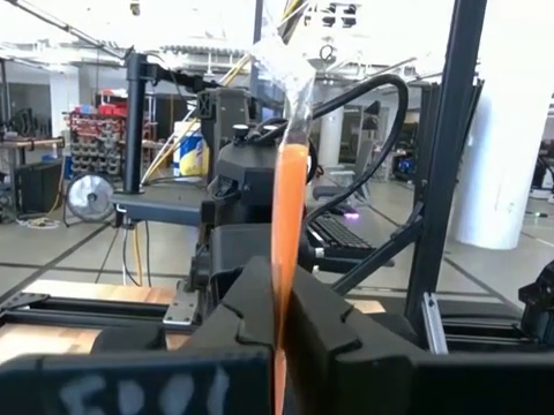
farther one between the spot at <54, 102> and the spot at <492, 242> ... spot at <54, 102>
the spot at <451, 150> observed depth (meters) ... 0.60
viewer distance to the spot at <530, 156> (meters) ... 3.74
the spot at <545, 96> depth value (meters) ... 3.63
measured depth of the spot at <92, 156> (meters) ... 4.01
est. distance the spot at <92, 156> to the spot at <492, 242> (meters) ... 4.32
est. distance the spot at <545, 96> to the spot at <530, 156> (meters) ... 0.55
